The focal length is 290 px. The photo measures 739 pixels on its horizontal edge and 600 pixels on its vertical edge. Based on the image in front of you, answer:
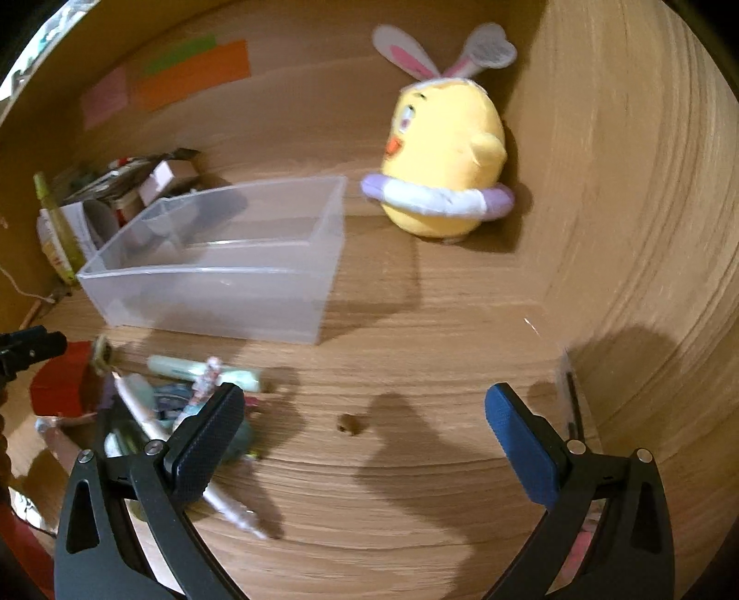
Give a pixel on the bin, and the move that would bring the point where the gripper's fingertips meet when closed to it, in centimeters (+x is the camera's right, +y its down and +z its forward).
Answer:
(222, 273), offset (-8.8, -5.7, 3.0)

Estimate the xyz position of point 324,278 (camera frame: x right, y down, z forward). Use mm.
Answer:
(-30, -22, 214)

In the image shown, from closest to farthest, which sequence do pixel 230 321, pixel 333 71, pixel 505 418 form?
1. pixel 505 418
2. pixel 230 321
3. pixel 333 71

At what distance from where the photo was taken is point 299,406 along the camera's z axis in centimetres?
16.9

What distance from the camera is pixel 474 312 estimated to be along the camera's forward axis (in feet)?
0.731

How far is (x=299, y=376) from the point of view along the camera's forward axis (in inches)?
7.32

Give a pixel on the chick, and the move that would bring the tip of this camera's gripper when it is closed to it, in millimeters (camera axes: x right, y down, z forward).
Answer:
(444, 153), offset (67, -169, 84)

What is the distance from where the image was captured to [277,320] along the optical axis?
189 mm

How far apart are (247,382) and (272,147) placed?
1.097 feet

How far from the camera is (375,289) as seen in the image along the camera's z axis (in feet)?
0.819

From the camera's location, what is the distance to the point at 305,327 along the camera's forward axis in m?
0.193

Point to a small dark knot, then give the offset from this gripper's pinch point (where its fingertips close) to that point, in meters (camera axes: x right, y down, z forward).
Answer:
(348, 423), offset (-0.011, 0.032, 0.028)

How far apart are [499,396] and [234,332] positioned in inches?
7.41

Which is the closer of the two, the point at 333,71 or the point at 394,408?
the point at 394,408

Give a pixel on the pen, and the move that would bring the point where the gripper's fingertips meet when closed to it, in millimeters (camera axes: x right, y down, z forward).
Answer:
[228, 507], offset (-70, 65, -24)

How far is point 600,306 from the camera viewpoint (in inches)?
5.68

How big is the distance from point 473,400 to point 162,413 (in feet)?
0.626

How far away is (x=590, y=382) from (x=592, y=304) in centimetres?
5.5

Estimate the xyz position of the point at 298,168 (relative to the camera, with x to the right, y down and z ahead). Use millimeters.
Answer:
(-96, -200, 371)

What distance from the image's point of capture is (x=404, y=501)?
0.404ft

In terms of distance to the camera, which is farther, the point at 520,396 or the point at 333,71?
the point at 333,71
